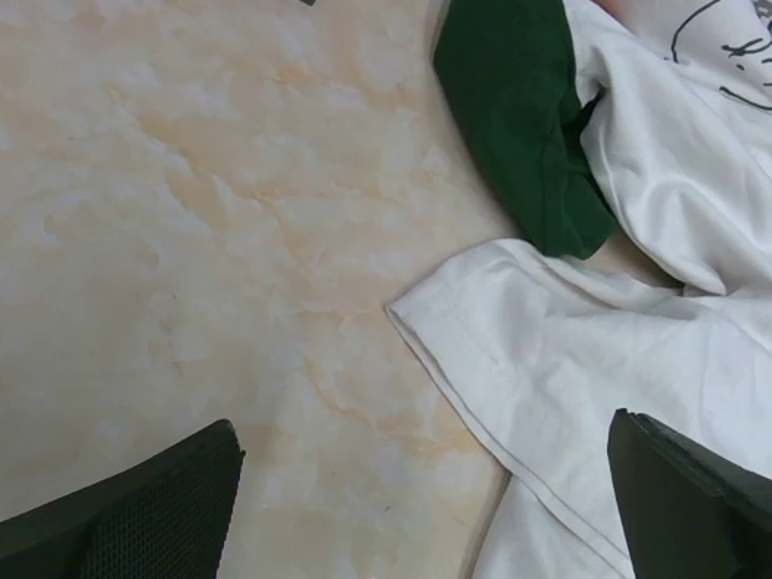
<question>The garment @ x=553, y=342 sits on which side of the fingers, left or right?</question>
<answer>right</answer>
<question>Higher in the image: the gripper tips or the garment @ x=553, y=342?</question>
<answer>The garment @ x=553, y=342 is higher in the image.</answer>
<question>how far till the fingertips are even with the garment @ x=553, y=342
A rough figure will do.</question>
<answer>Roughly 4 inches ahead of the tips.</answer>
